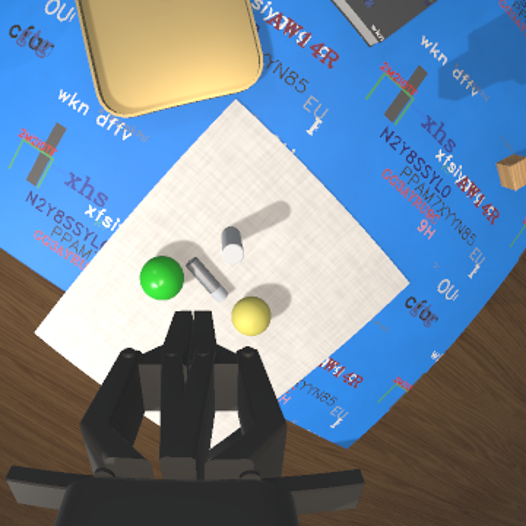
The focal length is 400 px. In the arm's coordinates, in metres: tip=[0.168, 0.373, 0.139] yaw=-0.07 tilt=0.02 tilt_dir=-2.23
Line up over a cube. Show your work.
Cube: pixel (515, 171)
Spot straight below the gripper: (206, 215)
Gap right in the image ≈ 0.325 m
Gap up in the image ≈ 0.059 m
Image right, in the arm's axes = (cos(yaw), sin(yaw)) = (cos(-0.07), sin(-0.07)) = (0.998, -0.070)
Image up, in the arm's axes = (-sin(yaw), cos(yaw)) = (0.070, 0.998)
Move = gap right × image right + gap up × image up = 0.325 × (0.998, -0.070) + 0.059 × (0.070, 0.998) = (0.328, 0.036) m
Goal = tip + move = (0.168, 0.373) + (0.328, 0.036) = (0.496, 0.409) m
Distance to move = √(0.328² + 0.036²) = 0.330 m
Lined up to begin with (within 0.02 m)? 0.330 ≥ 0.02, so no
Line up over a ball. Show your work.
Ball: pixel (161, 278)
Spot straight below the gripper: (206, 215)
Gap right in the image ≈ -0.041 m
Gap up in the image ≈ -0.047 m
Image right, in the arm's axes = (cos(yaw), sin(yaw)) = (cos(-0.07), sin(-0.07)) = (0.998, -0.070)
Image up, in the arm's axes = (-sin(yaw), cos(yaw)) = (0.070, 0.998)
Move = gap right × image right + gap up × image up = -0.041 × (0.998, -0.070) + (-0.047) × (0.070, 0.998) = (-0.044, -0.044) m
Goal = tip + move = (0.168, 0.373) + (-0.044, -0.044) = (0.124, 0.329) m
Distance to move = √((-0.044)² + (-0.044)²) = 0.062 m
Lined up to begin with (within 0.02 m)? 0.062 ≥ 0.02, so no
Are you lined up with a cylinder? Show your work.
Cylinder: pixel (231, 246)
Spot straight below the gripper: (206, 215)
Gap right in the image ≈ 0.022 m
Gap up in the image ≈ -0.012 m
Image right, in the arm's axes = (cos(yaw), sin(yaw)) = (cos(-0.07), sin(-0.07)) = (0.998, -0.070)
Image up, in the arm's axes = (-sin(yaw), cos(yaw)) = (0.070, 0.998)
Move = gap right × image right + gap up × image up = 0.022 × (0.998, -0.070) + (-0.012) × (0.070, 0.998) = (0.021, -0.014) m
Goal = tip + move = (0.168, 0.373) + (0.021, -0.014) = (0.189, 0.359) m
Distance to move = √(0.021² + (-0.014)²) = 0.025 m
Lined up (within 0.02 m)? 0.025 ≥ 0.02, so no
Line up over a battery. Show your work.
Battery: pixel (206, 279)
Spot straight below the gripper: (206, 215)
Gap right in the image ≈ -0.001 m
Gap up in the image ≈ -0.060 m
Image right, in the arm's axes = (cos(yaw), sin(yaw)) = (cos(-0.07), sin(-0.07)) = (0.998, -0.070)
Image up, in the arm's axes = (-sin(yaw), cos(yaw)) = (0.070, 0.998)
Move = gap right × image right + gap up × image up = -0.001 × (0.998, -0.070) + (-0.060) × (0.070, 0.998) = (-0.005, -0.060) m
Goal = tip + move = (0.168, 0.373) + (-0.005, -0.060) = (0.163, 0.313) m
Distance to move = √((-0.005)² + (-0.060)²) = 0.060 m
Lined up to begin with (within 0.02 m)? 0.060 ≥ 0.02, so no
